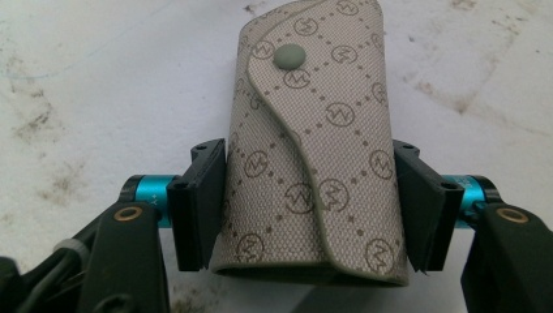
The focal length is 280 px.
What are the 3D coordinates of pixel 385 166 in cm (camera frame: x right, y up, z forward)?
(3.1, -0.3, 8.1)

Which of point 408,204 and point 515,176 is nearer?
point 408,204

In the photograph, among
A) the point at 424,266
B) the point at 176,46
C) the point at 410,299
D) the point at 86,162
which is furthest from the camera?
the point at 176,46

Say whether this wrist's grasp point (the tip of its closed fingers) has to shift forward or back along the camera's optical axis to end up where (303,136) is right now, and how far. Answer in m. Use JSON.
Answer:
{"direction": "back", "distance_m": 0.032}

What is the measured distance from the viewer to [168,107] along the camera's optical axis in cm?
13.0

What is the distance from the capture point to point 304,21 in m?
0.101

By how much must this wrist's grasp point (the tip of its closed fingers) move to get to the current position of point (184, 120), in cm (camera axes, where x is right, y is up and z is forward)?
(-5.1, 2.4, 1.3)

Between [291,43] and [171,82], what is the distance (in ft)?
0.225

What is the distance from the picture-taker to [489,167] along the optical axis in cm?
11.2

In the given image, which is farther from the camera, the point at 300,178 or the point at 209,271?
the point at 209,271

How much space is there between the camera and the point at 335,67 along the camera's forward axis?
91 millimetres

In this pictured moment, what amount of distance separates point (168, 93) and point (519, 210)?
13.4cm

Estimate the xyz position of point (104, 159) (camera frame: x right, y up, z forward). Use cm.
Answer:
(-7.3, -0.1, 11.9)

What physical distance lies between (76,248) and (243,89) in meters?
0.066

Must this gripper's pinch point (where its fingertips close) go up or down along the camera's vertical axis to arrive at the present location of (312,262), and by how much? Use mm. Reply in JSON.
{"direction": "down", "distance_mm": 19}

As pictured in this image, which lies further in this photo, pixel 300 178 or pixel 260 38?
pixel 260 38

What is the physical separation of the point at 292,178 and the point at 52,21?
0.174 metres

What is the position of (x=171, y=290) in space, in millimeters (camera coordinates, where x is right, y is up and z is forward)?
(-37, -47, 98)

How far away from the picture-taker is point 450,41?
0.143 metres

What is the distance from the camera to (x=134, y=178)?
80 millimetres

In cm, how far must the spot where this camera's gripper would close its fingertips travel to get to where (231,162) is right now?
3.3

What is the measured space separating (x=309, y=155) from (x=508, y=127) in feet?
0.327

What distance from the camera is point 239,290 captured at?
0.294ft

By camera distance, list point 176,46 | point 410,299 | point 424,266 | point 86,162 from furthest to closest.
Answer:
point 176,46
point 86,162
point 410,299
point 424,266

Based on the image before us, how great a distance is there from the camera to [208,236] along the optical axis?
7.8cm

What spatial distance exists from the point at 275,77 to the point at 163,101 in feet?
0.218

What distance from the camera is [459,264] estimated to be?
9.9 centimetres
